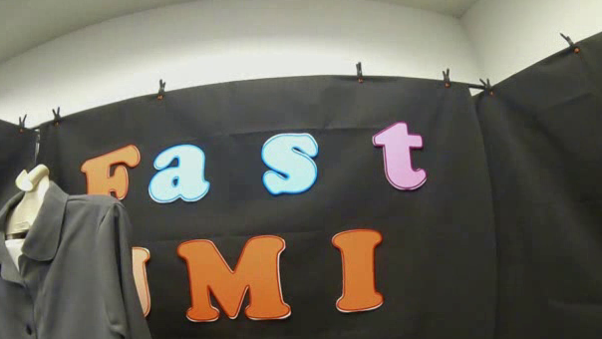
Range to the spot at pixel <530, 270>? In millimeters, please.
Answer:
943 mm
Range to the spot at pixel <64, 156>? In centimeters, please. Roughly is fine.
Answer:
123 cm
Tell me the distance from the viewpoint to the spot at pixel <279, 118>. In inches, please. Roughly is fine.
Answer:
51 in
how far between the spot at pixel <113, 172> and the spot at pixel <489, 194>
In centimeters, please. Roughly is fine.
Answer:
156 cm
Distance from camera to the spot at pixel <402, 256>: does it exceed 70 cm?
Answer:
yep
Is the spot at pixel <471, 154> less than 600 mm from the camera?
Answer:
nope
